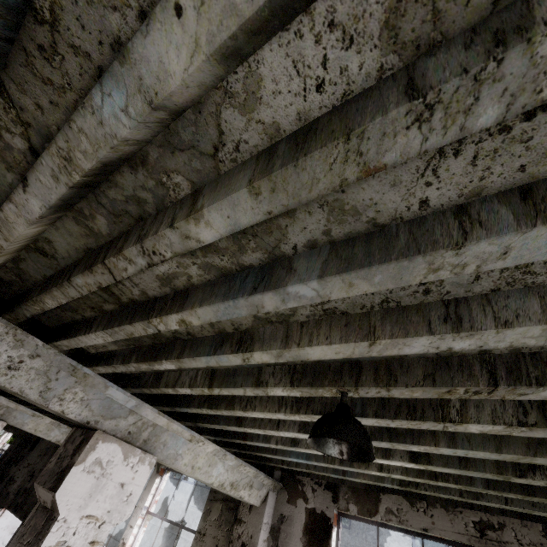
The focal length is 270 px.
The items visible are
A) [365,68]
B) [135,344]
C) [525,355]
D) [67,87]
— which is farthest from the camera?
[135,344]

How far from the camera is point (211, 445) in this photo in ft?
12.2

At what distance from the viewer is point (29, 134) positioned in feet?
4.36

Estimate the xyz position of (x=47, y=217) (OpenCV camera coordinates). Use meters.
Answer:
(-1.30, -0.32, 1.57)

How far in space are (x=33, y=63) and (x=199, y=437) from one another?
12.8 ft

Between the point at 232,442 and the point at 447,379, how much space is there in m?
4.04

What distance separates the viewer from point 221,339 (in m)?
2.19

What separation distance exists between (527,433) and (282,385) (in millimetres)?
1636

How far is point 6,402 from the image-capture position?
6445mm

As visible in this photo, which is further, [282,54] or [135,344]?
[135,344]

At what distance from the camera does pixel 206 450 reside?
3.73 m

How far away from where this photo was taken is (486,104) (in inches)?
27.1

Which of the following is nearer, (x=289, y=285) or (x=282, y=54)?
(x=282, y=54)

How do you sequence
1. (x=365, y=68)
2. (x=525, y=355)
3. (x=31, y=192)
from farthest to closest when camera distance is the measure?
1. (x=525, y=355)
2. (x=31, y=192)
3. (x=365, y=68)

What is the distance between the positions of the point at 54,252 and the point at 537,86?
8.67 feet

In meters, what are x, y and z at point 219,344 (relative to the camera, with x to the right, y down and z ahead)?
(-0.43, 0.56, 2.19)

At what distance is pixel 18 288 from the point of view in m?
2.64

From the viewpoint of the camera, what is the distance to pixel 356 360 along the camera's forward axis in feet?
6.48

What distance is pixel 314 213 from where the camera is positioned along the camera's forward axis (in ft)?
4.01

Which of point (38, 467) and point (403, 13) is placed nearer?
point (403, 13)

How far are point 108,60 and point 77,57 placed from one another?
0.45 feet

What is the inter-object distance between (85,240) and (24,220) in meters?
0.32

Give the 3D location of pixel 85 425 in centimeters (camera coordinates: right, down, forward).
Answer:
(-192, 155, 280)
